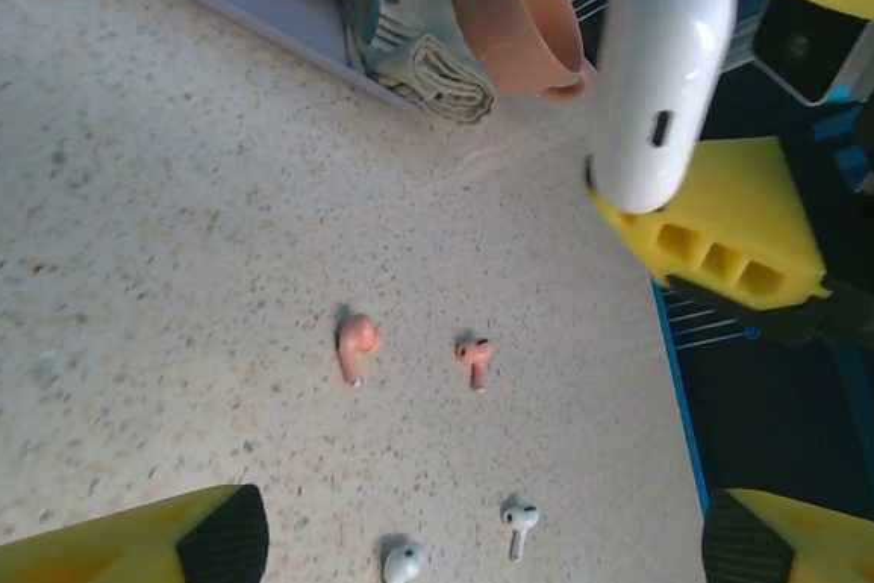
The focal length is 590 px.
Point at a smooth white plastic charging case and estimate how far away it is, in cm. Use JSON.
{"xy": [658, 76], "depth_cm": 11.3}
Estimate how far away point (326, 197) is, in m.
0.29
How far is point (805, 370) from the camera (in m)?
0.68
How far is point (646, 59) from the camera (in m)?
0.11
